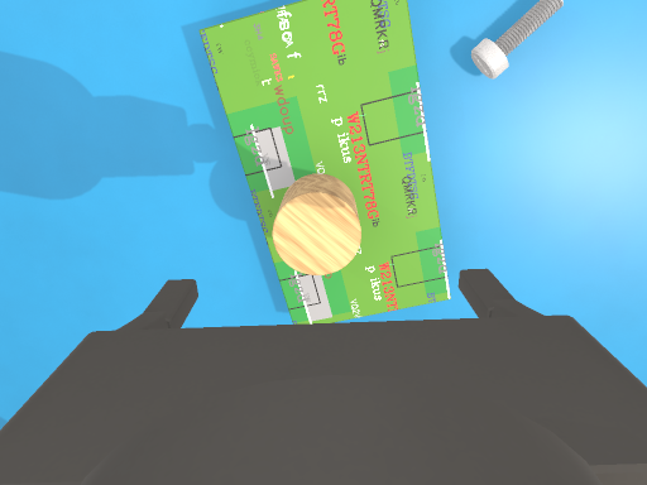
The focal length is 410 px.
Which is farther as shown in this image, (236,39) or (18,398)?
(18,398)

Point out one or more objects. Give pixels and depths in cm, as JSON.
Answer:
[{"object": "cylinder", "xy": [317, 225], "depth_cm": 19.2}, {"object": "box", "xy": [344, 128], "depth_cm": 21.4}, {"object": "bolt", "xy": [495, 52], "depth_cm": 20.1}]

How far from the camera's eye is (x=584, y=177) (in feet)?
0.796

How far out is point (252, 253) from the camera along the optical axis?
0.867ft

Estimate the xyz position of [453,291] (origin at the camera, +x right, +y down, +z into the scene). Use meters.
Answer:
(0.087, 0.033, 0.273)

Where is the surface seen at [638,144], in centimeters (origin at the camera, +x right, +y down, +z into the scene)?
(18.2, -5.7, 23.5)

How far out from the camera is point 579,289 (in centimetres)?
27.1

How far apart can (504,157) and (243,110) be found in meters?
0.152

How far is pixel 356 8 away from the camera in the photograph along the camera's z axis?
19.3cm

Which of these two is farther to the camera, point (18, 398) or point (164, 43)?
point (18, 398)

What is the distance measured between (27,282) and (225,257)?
138 millimetres

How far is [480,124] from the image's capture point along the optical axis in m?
0.232

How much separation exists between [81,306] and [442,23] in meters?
0.288

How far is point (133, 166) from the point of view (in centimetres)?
24.4

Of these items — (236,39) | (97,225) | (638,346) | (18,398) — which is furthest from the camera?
(18,398)

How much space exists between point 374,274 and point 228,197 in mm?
102

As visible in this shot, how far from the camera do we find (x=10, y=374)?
0.999ft

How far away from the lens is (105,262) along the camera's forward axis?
10.56 inches
